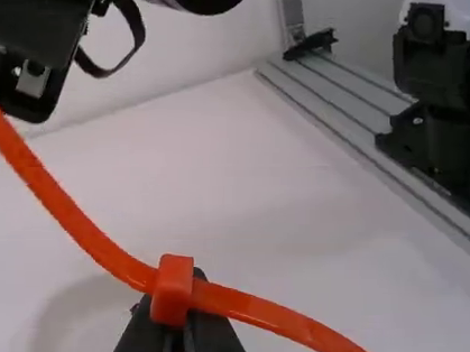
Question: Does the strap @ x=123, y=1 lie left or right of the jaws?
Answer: Looks like left.

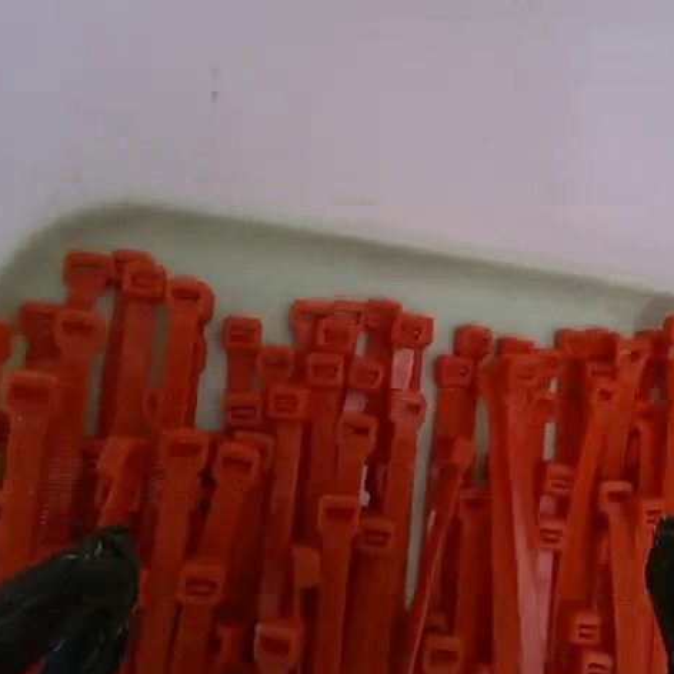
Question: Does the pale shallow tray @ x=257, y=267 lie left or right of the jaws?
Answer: Looks like left.

